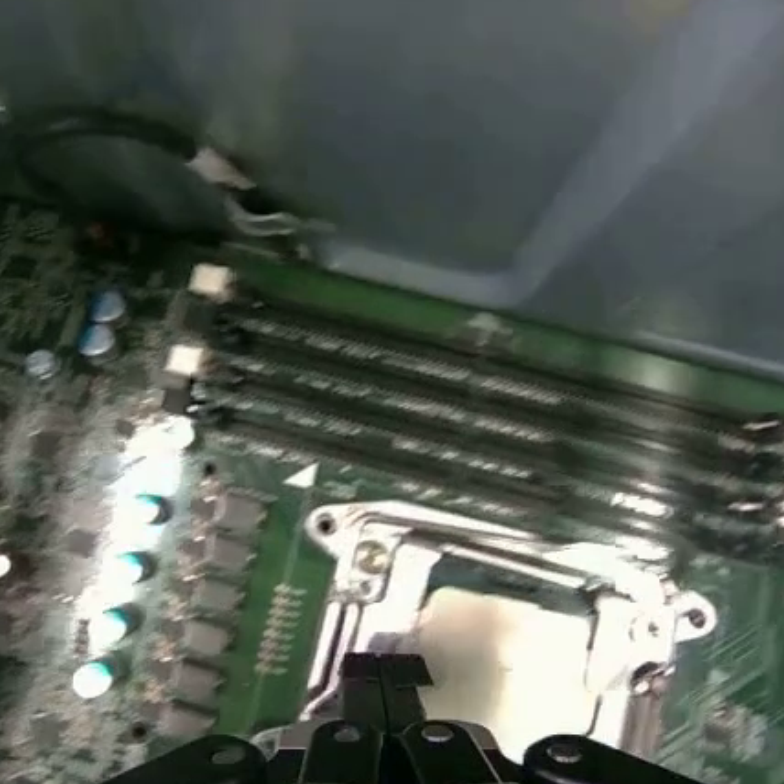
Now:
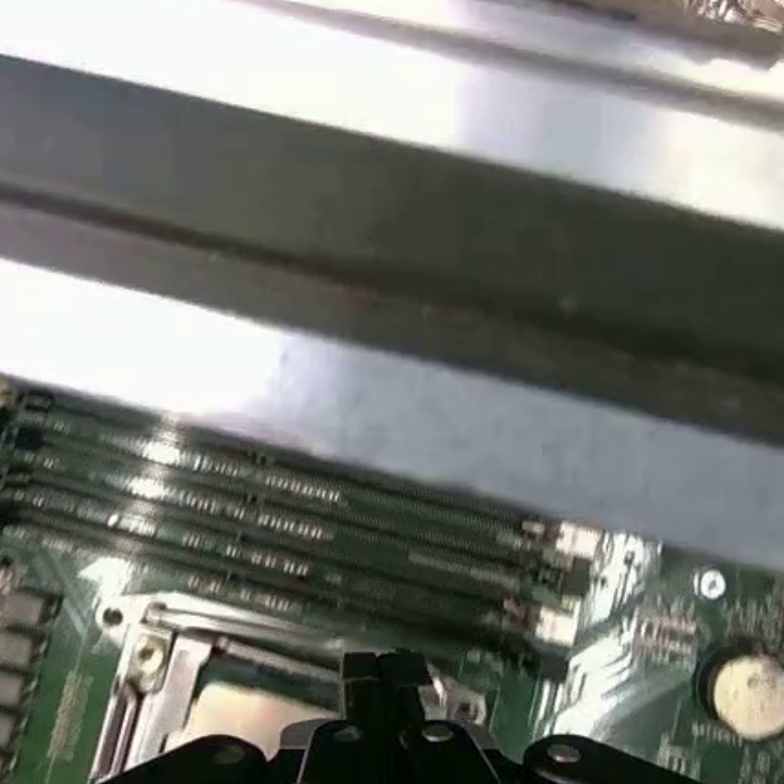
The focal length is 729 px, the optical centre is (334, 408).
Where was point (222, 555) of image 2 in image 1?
[439, 460]
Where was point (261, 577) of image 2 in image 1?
[483, 480]
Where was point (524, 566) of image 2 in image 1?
[748, 469]
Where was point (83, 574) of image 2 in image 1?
[292, 481]
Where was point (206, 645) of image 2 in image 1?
[431, 551]
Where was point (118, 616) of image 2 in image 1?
[330, 525]
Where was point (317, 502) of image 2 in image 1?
[536, 406]
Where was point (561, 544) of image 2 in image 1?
out of view
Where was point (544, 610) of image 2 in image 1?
out of view
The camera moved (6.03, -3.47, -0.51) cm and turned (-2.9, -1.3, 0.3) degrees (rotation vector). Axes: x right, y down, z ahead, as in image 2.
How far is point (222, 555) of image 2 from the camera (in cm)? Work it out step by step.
Match in image 1: (439, 460)
Lens distortion: small
Corrected for the turn = (439, 460) rotated by (2.9, 1.3, -0.3) degrees = (456, 423)
Parallax in x = 456 - 222 = 234 px
Pixels from centre = 456 - 334 = 122 px
Depth = (focal length * move right - pixels from centre * move ahead) / parallax = (729 * 6.03 - 122 * (-0.51)) / 234 = (4395.87 - (-62.22)) / 234 = 4458.09 / 234 = 19.1 cm
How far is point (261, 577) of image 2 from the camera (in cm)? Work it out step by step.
Match in image 1: (483, 480)
Lens distortion: small
Corrected for the turn = (483, 480) rotated by (2.9, 1.3, -0.3) degrees = (500, 442)
Parallax in x = 500 - 261 = 239 px
Pixels from centre = 500 - 334 = 166 px
Depth = (focal length * move right - pixels from centre * move ahead) / parallax = (729 * 6.03 - 166 * (-0.51)) / 239 = (4395.87 - (-84.66)) / 239 = 4480.53 / 239 = 18.7 cm
